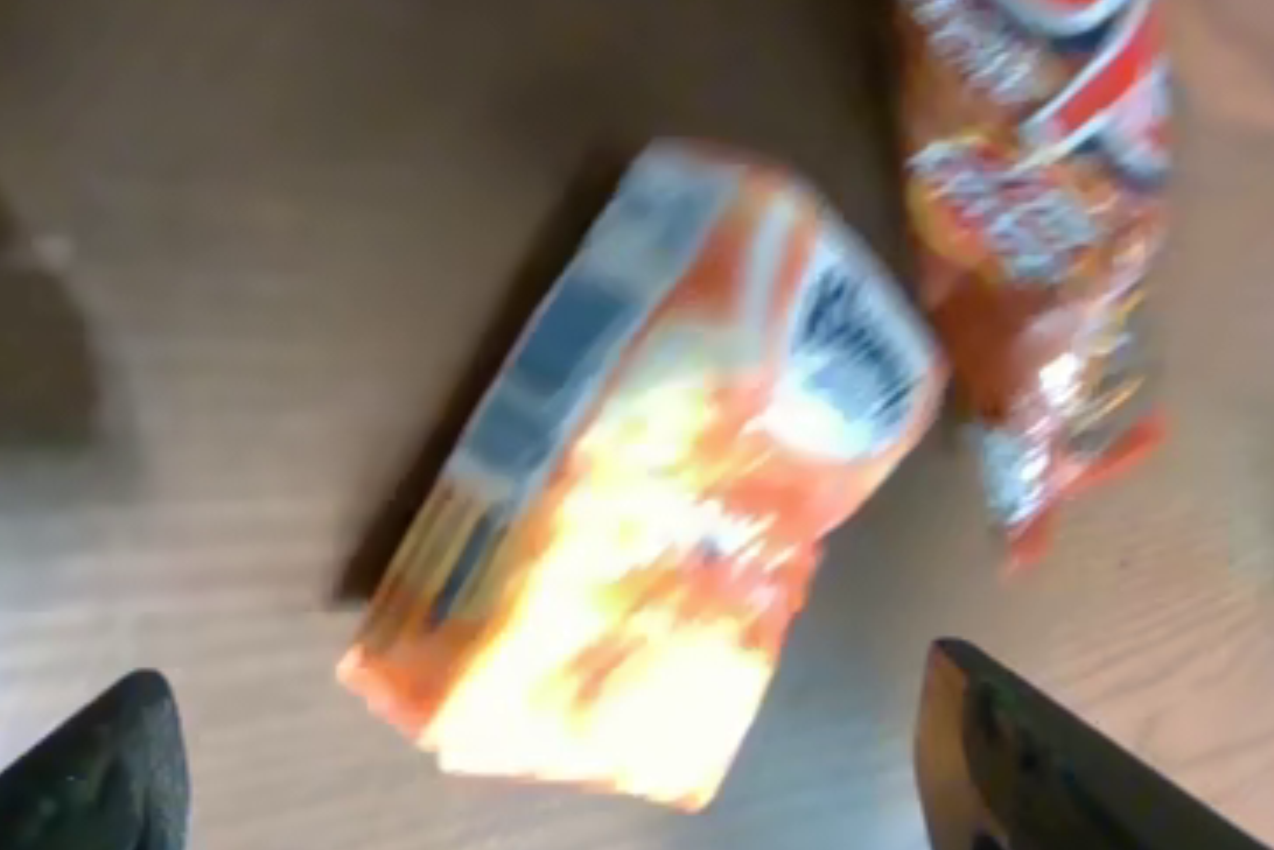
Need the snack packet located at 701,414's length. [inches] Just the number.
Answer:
3.0
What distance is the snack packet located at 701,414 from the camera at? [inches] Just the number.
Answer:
5.0
